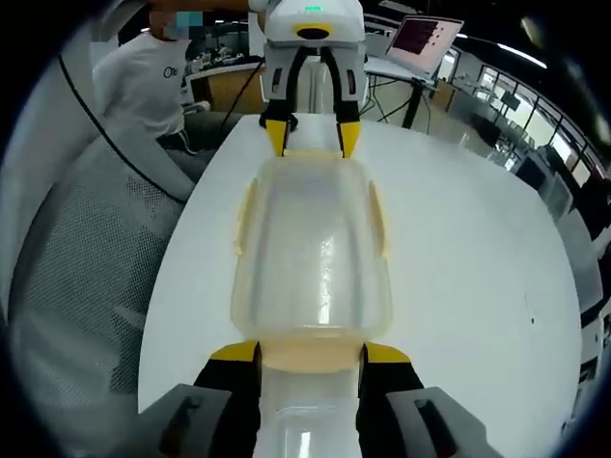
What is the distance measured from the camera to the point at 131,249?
0.20 m

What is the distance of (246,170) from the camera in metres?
0.30

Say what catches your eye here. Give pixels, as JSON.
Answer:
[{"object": "chair", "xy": [84, 267]}, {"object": "laptop", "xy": [427, 36]}]

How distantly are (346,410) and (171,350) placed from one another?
184 millimetres

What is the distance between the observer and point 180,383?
12.9 centimetres

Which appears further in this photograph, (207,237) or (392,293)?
(207,237)

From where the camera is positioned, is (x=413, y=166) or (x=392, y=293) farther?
(x=413, y=166)

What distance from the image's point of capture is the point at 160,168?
9.42 inches

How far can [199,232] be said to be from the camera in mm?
235

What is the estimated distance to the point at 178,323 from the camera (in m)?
0.17

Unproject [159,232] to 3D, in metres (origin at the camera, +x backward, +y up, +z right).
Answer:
(-0.240, -0.002, -0.211)

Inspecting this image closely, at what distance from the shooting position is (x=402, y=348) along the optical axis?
0.16m

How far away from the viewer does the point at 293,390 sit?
13.9 centimetres

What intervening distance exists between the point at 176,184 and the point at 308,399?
32.9 centimetres

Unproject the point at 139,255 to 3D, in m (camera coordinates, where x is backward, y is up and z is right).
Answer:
(-0.207, -0.032, -0.226)

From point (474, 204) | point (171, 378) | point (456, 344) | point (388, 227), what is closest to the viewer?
point (171, 378)

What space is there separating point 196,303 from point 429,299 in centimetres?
25.7

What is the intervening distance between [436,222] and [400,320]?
163 mm
